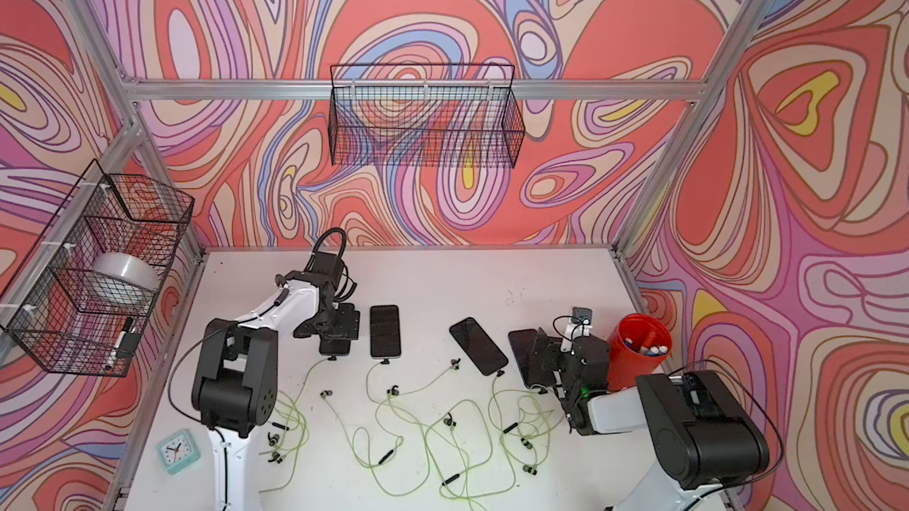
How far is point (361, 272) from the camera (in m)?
1.291
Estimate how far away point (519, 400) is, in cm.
93.5
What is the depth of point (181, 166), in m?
1.062
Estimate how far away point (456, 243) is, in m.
1.260
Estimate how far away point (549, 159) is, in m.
1.064
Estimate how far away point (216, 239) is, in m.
1.238
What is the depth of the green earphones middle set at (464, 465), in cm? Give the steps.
Actual size ≈ 12.1 cm
Edges: (435, 473), (494, 457)
Size in pixels = √((494 - 435)² + (473 - 457)²) = 61 px
Focal length ≈ 440 px
Distance from the camera = focal length · actual size / size in pixels = 440 · 12.1 / 61 = 87.3 cm
